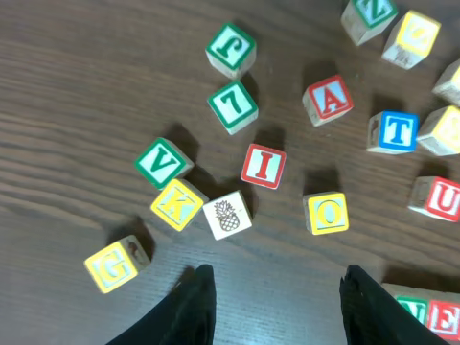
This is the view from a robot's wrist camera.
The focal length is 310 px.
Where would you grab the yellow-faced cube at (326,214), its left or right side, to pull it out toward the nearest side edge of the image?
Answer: right
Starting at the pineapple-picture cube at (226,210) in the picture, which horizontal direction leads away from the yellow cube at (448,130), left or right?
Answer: left
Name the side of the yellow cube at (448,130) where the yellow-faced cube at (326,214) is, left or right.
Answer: left
